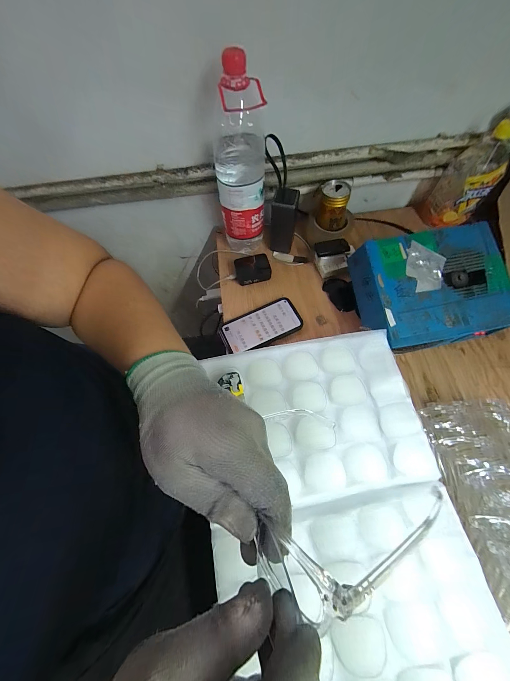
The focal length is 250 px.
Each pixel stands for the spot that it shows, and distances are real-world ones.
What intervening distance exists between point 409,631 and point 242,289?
1.836 ft

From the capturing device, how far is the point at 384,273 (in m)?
0.42

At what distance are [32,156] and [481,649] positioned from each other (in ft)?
3.12

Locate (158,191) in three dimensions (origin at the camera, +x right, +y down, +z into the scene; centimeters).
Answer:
(-20.0, -30.9, 52.1)

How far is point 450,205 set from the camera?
0.56 m

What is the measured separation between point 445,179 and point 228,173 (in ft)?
1.59

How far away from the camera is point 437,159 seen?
53.8cm

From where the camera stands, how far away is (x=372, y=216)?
2.078 feet

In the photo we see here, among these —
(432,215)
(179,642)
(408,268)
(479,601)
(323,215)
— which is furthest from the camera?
(432,215)

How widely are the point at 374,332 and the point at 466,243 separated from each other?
9.78 inches

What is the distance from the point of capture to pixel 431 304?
412 mm

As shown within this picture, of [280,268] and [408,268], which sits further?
[280,268]

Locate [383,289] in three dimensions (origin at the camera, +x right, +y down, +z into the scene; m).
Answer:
(0.217, -0.085, 0.415)

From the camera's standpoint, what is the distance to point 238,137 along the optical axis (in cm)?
44.6

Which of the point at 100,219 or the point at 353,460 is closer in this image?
the point at 353,460

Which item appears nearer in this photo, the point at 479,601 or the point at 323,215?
the point at 479,601

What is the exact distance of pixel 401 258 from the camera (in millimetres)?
428

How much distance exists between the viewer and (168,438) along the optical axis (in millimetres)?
152

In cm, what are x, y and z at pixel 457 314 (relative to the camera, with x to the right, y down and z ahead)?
(33.7, -4.2, 40.6)

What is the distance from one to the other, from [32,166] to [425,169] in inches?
32.35

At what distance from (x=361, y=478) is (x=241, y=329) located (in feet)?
1.06

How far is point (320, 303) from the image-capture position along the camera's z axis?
54.5cm

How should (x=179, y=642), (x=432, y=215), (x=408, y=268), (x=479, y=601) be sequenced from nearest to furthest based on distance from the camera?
(x=179, y=642)
(x=479, y=601)
(x=408, y=268)
(x=432, y=215)
